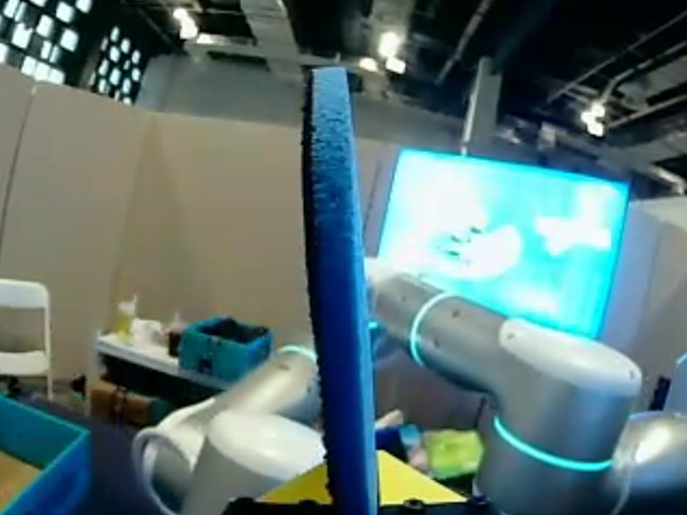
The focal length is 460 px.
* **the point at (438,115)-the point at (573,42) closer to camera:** point at (573,42)
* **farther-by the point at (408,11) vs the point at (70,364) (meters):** 2.67
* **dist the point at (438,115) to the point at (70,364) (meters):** 6.17
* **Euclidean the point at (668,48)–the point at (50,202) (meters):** 6.41
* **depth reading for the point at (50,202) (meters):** 2.25
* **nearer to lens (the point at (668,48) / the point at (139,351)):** point at (139,351)
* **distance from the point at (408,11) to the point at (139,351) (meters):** 5.14
